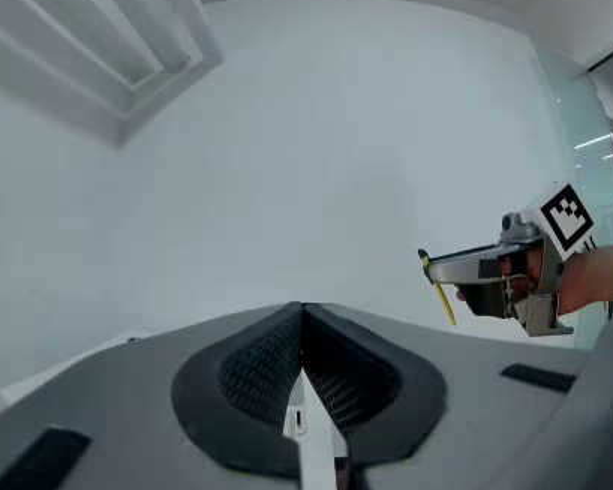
Prompt: Depth estimate for the surface at (228, 236), please.
Response: 87.9 centimeters

Prompt: Depth estimate for the surface at (366, 26), please.
Response: 80.0 centimeters

Prompt: What's the camera depth reading for the surface at (397, 33)?
Response: 80.0 centimeters

Prompt: The surface at (424, 24) — depth?
Response: 79.1 centimeters

Prompt: how far is it the surface at (397, 33) to the surface at (366, 26)
Response: 17.4 centimeters

